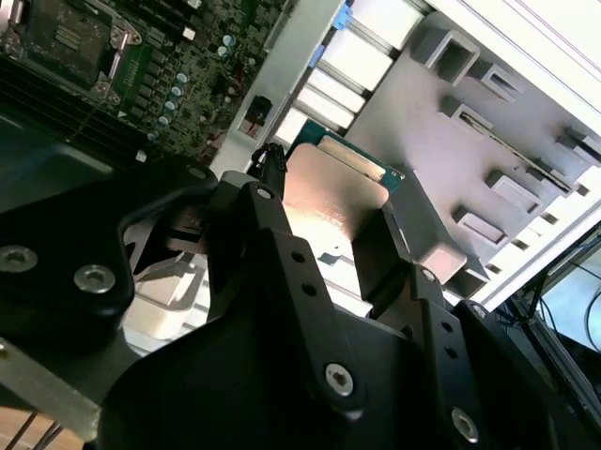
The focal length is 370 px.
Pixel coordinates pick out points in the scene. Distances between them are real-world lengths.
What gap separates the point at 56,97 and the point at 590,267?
5.074 ft

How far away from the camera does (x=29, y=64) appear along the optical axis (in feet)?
1.000

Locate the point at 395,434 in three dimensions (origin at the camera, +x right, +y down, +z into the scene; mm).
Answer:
(18, 39, 67)

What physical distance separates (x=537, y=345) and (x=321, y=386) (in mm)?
1270

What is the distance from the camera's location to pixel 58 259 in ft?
0.216

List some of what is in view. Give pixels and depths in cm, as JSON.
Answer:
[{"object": "grey fixture block", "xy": [487, 142], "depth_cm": 34.3}, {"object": "cpu", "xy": [332, 191], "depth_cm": 15.3}, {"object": "motherboard", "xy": [103, 67], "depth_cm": 30.4}]

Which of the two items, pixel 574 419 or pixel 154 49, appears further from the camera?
pixel 154 49

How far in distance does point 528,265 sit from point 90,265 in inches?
18.33

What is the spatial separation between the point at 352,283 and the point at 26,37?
1.267 feet

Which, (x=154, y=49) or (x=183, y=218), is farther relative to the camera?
(x=154, y=49)

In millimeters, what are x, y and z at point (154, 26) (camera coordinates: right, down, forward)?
(-113, -153, 289)

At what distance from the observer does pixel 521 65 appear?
311 mm

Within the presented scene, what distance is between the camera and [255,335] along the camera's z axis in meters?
0.074

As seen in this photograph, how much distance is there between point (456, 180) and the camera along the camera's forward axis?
1.191 feet

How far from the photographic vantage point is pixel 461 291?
0.400 meters

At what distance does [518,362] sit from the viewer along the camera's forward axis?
97 millimetres

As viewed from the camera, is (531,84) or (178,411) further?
(531,84)

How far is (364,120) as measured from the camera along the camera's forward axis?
0.337 meters
